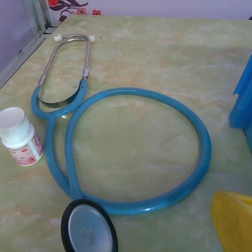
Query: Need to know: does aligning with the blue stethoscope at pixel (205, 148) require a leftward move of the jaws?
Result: Nope
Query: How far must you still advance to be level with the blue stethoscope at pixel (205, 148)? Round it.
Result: 9 cm
